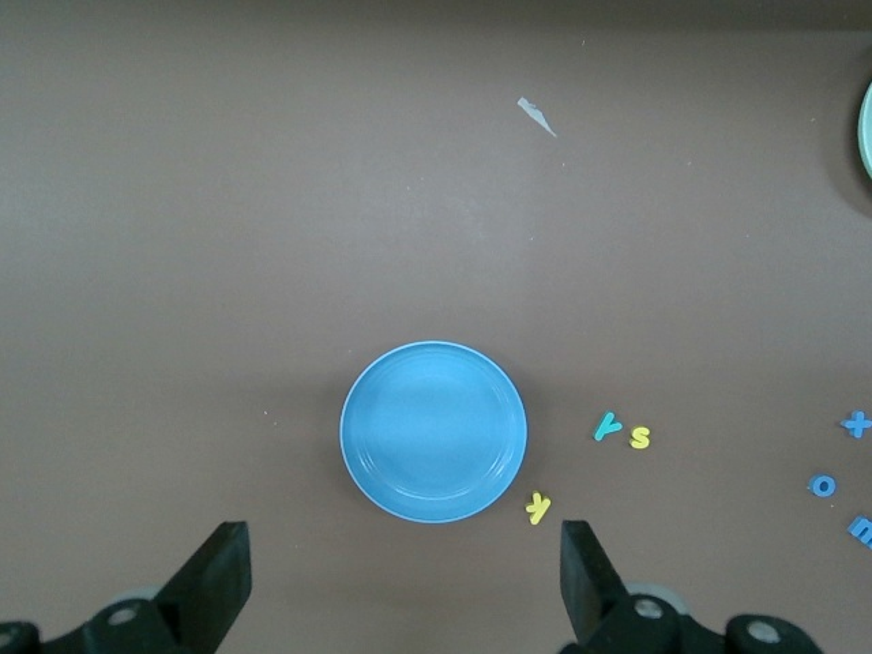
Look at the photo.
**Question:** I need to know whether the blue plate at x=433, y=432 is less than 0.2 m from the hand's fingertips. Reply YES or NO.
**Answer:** NO.

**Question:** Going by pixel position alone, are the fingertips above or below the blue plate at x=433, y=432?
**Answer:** Below.

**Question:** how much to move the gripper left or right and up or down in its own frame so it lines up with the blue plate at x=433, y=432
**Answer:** Right by 0.003 m; down by 0.083 m.

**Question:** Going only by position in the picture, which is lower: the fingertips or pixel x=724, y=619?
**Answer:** Pixel x=724, y=619.

